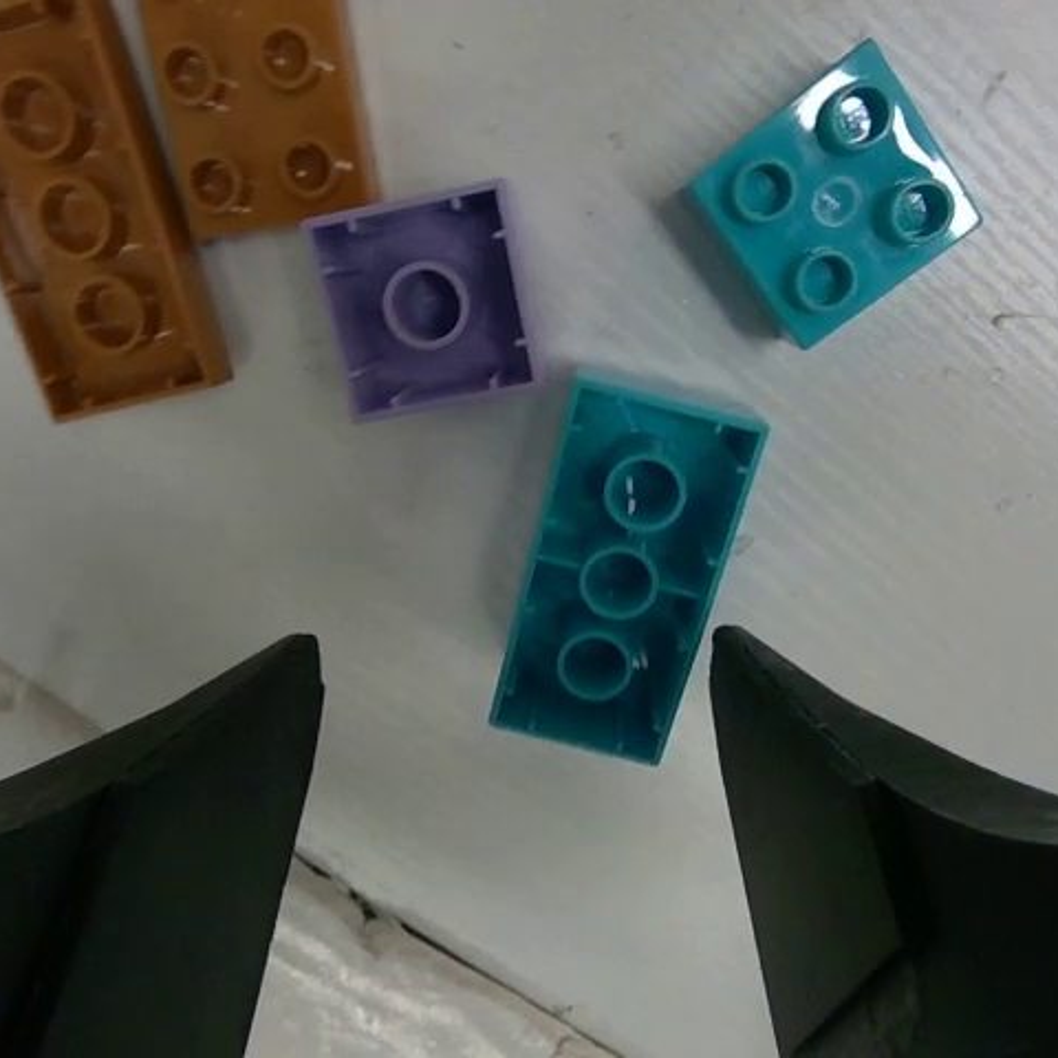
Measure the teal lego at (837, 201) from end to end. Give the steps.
Real size ≈ 3.0 cm
Edges: (776, 115), (895, 282)
Apparent size = √((895 - 776)² + (282 - 115)²) = 205 px
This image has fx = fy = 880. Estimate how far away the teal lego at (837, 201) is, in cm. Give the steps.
Distance from the camera = focal length · real size / apparent size = 880 · 3.0 / 205 = 12.9 cm
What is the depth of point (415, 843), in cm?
19.1
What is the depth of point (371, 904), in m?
0.198
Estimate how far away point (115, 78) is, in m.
0.134
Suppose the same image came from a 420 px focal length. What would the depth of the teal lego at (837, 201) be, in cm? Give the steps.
Distance from the camera = focal length · real size / apparent size = 420 · 3.0 / 205 = 6.1 cm
